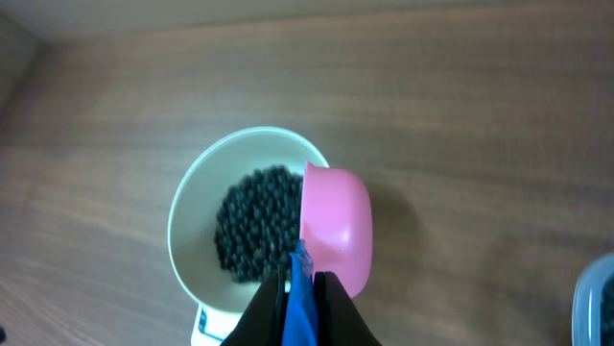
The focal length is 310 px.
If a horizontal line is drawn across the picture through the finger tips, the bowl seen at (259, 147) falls above it.
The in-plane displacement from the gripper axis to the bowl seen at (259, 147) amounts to 1.9 in to the left and 1.5 in down.
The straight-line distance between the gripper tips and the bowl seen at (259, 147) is 9.4 in.
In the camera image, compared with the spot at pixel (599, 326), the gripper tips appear higher.
